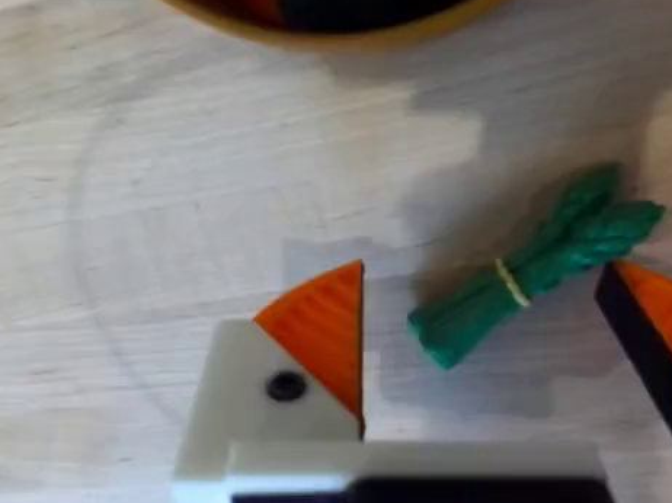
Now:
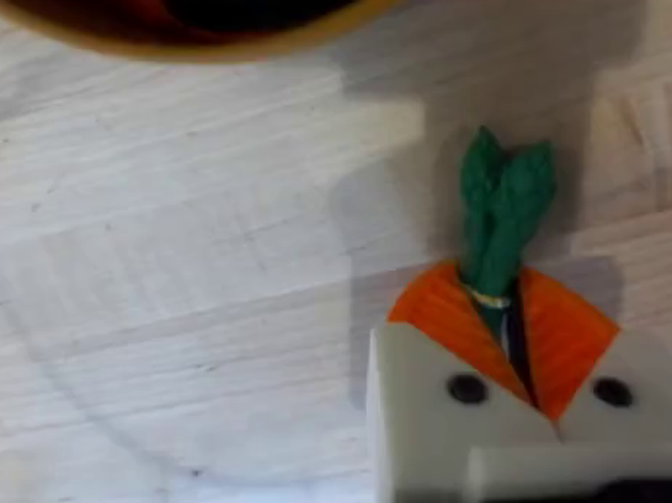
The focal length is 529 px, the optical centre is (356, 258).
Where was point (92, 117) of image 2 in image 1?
[196, 104]
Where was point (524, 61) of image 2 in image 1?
[602, 75]
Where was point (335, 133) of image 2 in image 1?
[413, 132]
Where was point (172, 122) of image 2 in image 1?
[265, 114]
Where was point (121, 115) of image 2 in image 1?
[221, 104]
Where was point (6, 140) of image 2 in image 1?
[119, 120]
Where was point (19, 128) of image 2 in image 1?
[132, 111]
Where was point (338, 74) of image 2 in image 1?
[422, 78]
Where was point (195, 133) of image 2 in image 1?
[285, 124]
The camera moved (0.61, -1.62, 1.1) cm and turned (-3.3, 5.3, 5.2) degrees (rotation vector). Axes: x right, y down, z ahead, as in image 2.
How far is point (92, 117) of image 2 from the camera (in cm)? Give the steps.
Same point in image 1: (196, 104)
Lens distortion: small
Without the rotation = (196, 104) rotated by (3.3, -5.3, -5.2) degrees = (122, 83)
Disparity in y = 83 - 117 = -34 px
Pixels from centre = 83 - 258 = -175 px
Depth = (focal length * move down - pixels from centre * move ahead) / disparity = (529 * (-1.62) - (-175) * 1.1) / (-34) = (-856.98 - (-192.5)) / (-34) = -664.48 / (-34) = 19.5 cm
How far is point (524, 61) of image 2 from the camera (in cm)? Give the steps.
Same point in image 1: (602, 75)
Lens distortion: small
Without the rotation = (602, 75) rotated by (3.3, -5.3, -5.2) degrees = (531, 28)
Disparity in y = 28 - 61 = -33 px
Pixels from centre = 28 - 258 = -230 px
Depth = (focal length * move down - pixels from centre * move ahead) / disparity = (529 * (-1.62) - (-230) * 1.1) / (-33) = (-856.98 - (-253)) / (-33) = -603.98 / (-33) = 18.3 cm
